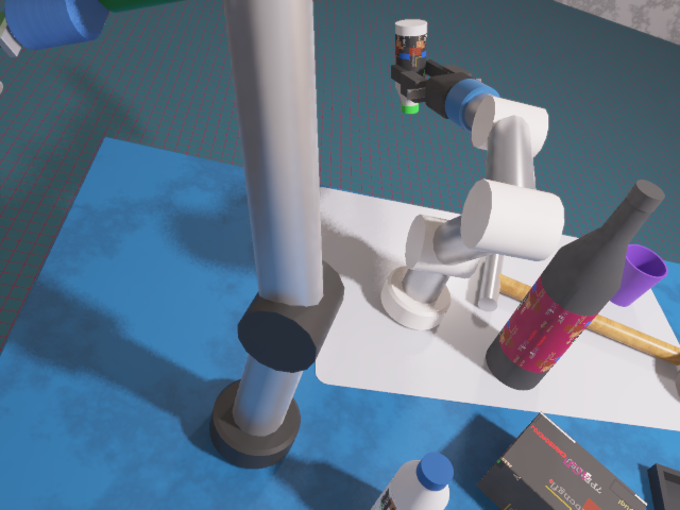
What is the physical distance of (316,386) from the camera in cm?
72.0

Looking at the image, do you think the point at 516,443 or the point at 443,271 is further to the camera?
the point at 443,271

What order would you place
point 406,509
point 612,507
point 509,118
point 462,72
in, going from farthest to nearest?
point 462,72, point 509,118, point 612,507, point 406,509

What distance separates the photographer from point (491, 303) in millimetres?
871

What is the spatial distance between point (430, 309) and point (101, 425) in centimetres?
40.7

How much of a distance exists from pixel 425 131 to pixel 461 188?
0.33m

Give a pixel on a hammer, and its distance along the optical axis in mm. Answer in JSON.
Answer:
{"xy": [598, 325], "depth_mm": 899}

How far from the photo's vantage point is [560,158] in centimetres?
253.0

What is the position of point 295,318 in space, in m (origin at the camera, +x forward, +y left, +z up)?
(0.481, 0.033, -0.048)

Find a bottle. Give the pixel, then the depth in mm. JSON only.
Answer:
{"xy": [419, 486], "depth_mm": 553}

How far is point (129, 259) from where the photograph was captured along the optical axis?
2.545ft

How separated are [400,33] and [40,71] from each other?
144.9 cm

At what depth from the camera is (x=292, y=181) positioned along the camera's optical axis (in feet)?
1.38

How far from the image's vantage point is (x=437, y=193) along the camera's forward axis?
212.3 cm

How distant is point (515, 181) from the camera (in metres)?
0.63

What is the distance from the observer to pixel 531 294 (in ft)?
2.41

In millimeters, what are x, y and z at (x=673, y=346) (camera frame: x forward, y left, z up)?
(900, -473, -131)

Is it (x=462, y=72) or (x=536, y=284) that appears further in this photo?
(x=462, y=72)

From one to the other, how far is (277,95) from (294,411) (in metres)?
0.37
